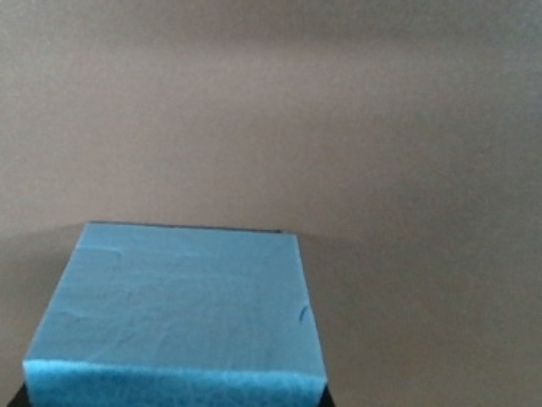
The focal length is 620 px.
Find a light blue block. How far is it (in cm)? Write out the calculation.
Pixel: (176, 379)
Opposite edges: (27, 387), (324, 387)
Size in pixels = 324 − 27 = 297 px
Physical size ≈ 6.0 cm
Distance = focal length × physical size / size in pixels = 620 × 6.0 / 297 = 12.5 cm
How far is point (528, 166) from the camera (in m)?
0.170
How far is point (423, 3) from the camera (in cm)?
15.5
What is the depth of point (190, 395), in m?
0.127
